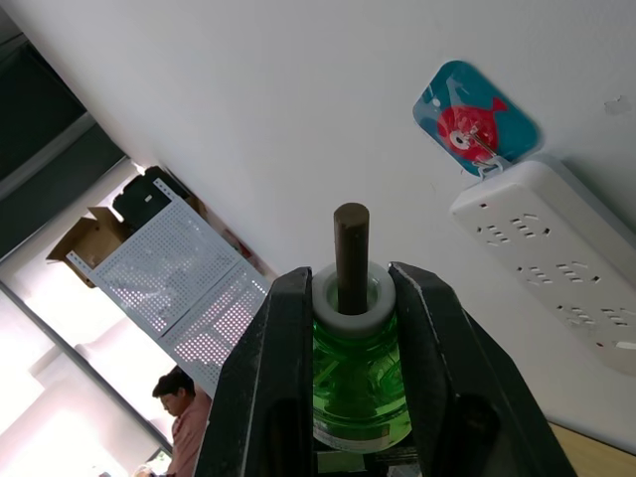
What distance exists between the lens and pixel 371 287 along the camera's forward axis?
0.303ft

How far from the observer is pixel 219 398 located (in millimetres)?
62

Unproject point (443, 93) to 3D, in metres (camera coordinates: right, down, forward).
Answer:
(0.072, -0.085, 0.226)

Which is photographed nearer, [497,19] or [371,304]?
[371,304]

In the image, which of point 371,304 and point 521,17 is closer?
point 371,304

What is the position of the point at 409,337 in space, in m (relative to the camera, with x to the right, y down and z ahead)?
(0.019, 0.020, 0.080)

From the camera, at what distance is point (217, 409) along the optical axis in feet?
0.200

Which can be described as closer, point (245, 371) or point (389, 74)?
point (245, 371)

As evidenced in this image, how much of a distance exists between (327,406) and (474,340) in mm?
45

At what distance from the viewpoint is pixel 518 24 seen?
0.166m

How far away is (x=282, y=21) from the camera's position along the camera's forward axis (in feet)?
0.967

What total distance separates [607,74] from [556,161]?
0.174 ft

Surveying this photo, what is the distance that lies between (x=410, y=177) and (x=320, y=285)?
24.9cm

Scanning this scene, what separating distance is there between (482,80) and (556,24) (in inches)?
1.87

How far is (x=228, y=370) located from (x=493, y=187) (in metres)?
0.194

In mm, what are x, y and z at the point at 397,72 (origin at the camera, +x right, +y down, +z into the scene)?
(49, -105, 242)

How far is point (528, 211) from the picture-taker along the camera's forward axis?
0.210m

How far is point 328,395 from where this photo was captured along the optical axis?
95 mm

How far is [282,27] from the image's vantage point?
11.87 inches

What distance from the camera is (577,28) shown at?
0.494 ft

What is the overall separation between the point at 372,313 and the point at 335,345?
0.038ft

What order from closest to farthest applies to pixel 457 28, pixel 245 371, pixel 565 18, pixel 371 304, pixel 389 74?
pixel 245 371 → pixel 371 304 → pixel 565 18 → pixel 457 28 → pixel 389 74

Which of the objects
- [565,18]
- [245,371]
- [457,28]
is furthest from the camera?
[457,28]
